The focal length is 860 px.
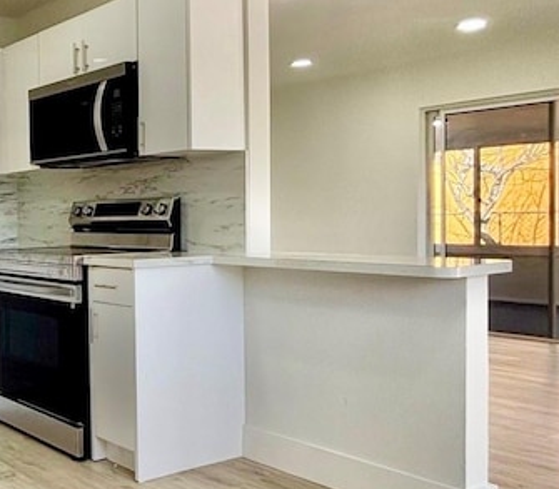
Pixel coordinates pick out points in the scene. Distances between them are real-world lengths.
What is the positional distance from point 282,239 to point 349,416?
6258mm

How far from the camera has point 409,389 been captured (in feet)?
9.98

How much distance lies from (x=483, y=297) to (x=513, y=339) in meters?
4.65

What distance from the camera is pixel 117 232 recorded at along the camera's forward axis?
4.40m

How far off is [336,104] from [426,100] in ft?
3.64

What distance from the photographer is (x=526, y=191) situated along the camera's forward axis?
24.1 feet

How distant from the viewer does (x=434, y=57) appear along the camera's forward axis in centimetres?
765

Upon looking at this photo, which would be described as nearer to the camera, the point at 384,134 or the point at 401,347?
the point at 401,347

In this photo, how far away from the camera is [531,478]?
348cm

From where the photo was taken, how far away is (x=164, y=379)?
347 cm

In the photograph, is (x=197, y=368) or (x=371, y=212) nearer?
(x=197, y=368)

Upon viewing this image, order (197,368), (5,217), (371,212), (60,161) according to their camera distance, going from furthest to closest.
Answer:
(371,212) → (5,217) → (60,161) → (197,368)

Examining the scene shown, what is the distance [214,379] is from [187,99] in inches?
46.2

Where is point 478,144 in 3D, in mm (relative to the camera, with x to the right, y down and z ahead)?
(1669, -832, 7613)

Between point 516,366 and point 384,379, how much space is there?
3187 mm

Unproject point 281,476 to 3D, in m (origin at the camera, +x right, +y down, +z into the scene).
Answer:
(0.01, 0.95, 3.47)

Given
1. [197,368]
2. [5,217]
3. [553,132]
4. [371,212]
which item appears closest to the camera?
[197,368]

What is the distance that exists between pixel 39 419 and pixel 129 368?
83 centimetres

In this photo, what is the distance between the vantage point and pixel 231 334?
12.2ft

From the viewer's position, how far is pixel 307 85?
29.1ft

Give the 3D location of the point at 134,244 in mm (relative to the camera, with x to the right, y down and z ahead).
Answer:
(-719, 0, 4239)

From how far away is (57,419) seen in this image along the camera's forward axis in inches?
150
